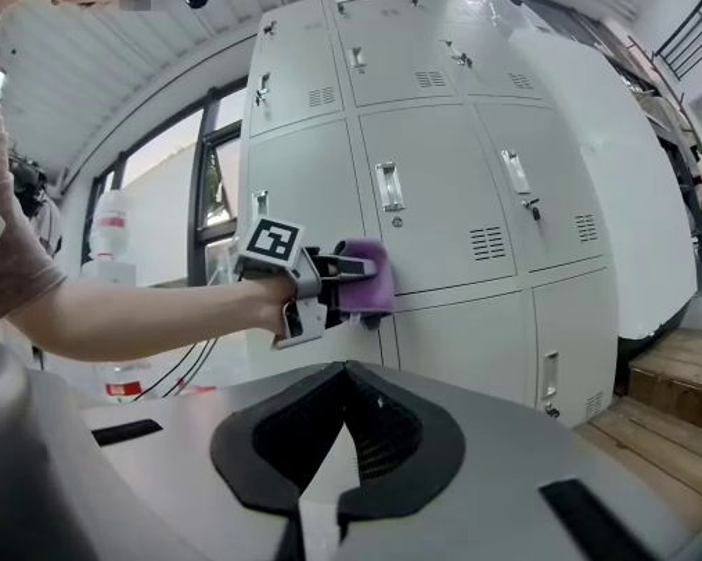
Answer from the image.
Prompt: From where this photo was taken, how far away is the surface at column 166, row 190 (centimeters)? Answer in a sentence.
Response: The distance between the lens and the surface at column 166, row 190 is 139.7 centimeters.

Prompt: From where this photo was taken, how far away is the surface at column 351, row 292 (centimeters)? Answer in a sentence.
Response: The z-distance from the camera to the surface at column 351, row 292 is 29.9 centimeters.

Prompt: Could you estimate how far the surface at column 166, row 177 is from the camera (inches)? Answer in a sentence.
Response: The surface at column 166, row 177 is at a depth of 55.5 inches.

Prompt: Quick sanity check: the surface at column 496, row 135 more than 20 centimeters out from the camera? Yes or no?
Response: yes

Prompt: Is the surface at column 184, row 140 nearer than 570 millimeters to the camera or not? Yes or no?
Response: no

